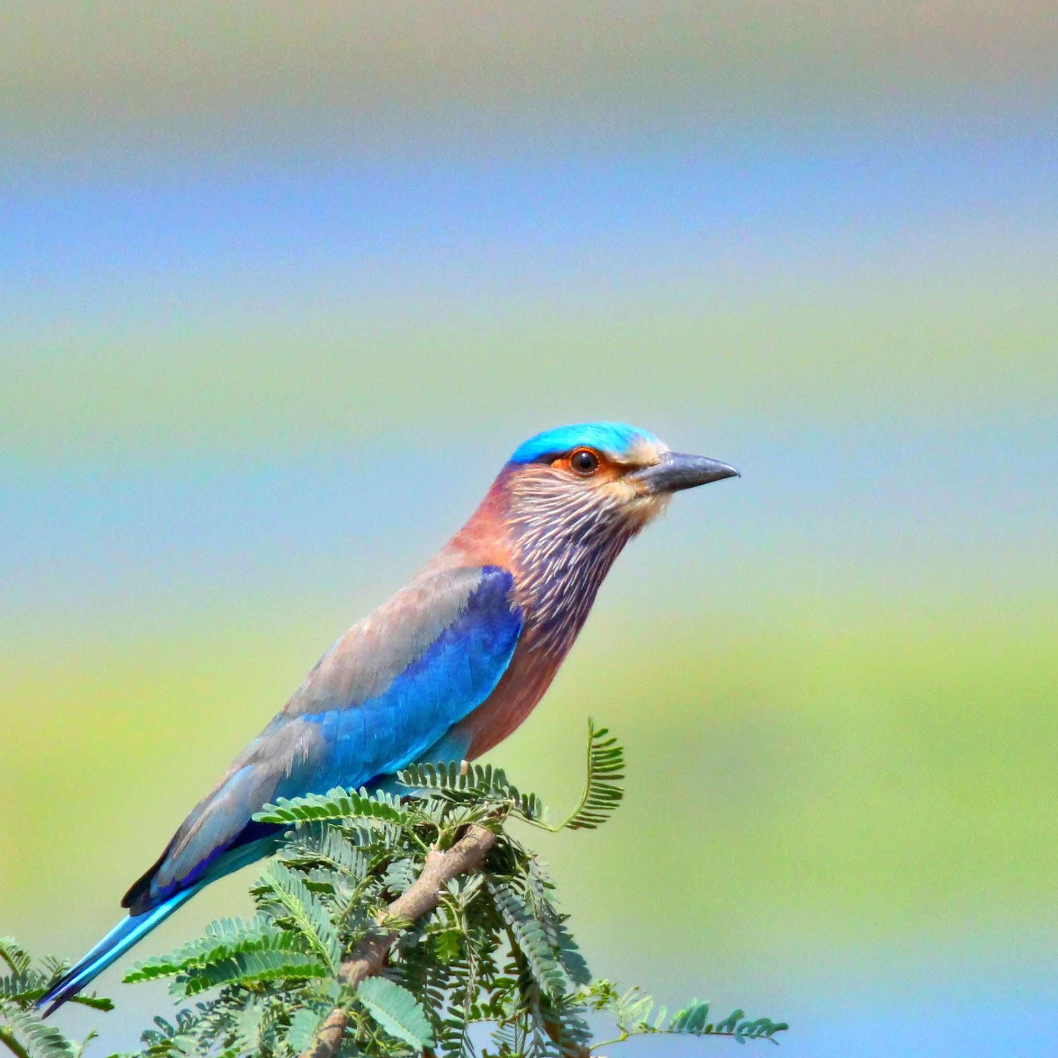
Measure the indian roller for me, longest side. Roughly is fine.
I'd put the indian roller at 29 centimeters.
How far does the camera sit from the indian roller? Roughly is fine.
Roughly 85 centimeters.
